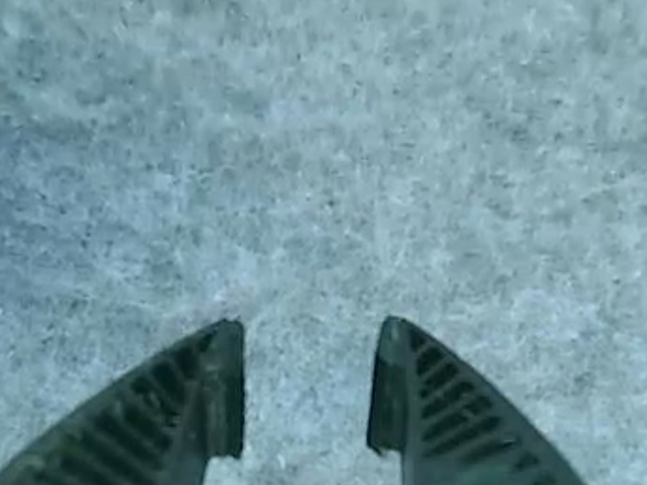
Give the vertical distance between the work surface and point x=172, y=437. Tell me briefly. Relative to the work surface, the height of point x=172, y=437 is 0.071 m.
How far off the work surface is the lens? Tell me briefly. The camera is 0.177 m above the work surface.
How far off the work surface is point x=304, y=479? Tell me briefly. Measured up from the work surface, point x=304, y=479 is at 0.000 m.
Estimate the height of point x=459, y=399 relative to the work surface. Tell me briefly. Measured up from the work surface, point x=459, y=399 is at 0.071 m.
